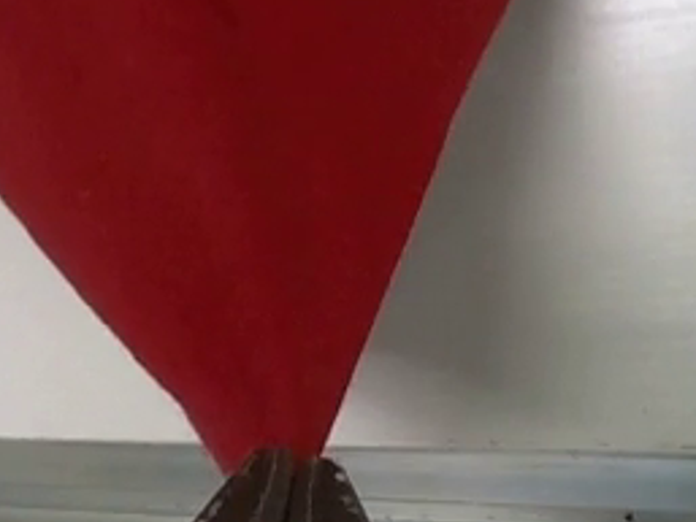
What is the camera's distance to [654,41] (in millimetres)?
235

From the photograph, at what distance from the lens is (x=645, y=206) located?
243 millimetres

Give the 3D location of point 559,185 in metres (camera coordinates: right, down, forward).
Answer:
(0.049, -0.017, 0.249)

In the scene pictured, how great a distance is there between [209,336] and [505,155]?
81 millimetres

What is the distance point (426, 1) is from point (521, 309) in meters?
0.08

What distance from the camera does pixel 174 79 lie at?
0.786 ft

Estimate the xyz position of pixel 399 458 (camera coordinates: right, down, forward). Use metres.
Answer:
(0.014, 0.053, 0.278)

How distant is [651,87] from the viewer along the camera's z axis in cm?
23.7

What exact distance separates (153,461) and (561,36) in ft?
0.54

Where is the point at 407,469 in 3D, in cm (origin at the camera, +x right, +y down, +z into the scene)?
(1.6, 5.5, 27.8)

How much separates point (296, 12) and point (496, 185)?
6.1 centimetres

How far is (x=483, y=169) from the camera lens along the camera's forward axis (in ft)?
0.83

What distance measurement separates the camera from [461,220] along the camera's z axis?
0.850ft

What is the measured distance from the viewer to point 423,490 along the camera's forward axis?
278mm

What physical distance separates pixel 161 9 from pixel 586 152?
0.10 m

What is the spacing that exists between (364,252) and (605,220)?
0.06 metres

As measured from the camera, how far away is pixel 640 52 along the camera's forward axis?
237 millimetres

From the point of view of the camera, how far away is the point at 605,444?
25.8 centimetres
